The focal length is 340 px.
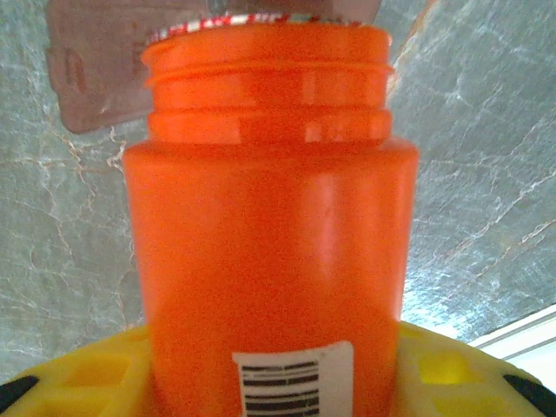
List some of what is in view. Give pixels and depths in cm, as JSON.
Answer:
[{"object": "orange bottle", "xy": [269, 261], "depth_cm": 5.1}]

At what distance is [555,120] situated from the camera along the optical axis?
0.416 feet

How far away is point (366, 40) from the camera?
0.053m

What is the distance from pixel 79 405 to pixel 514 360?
28.9 centimetres

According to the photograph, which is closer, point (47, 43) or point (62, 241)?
point (47, 43)

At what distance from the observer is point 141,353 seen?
6.9cm

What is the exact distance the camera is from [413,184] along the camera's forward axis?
2.39 inches

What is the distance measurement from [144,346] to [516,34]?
14.0cm

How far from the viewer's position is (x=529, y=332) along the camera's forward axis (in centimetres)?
22.1

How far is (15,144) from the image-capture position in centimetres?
13.3

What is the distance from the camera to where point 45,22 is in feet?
0.348

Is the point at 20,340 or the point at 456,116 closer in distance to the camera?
the point at 456,116

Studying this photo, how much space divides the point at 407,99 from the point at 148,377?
11.6cm

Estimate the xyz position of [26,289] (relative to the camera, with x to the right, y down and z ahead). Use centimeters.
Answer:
(-13.9, 4.5, 19.1)

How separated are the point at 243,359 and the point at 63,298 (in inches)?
7.26

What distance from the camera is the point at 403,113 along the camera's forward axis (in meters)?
0.125

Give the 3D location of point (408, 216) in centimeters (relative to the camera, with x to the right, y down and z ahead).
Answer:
(2.4, 0.1, 6.1)

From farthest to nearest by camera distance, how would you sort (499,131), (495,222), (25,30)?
(495,222) > (499,131) > (25,30)
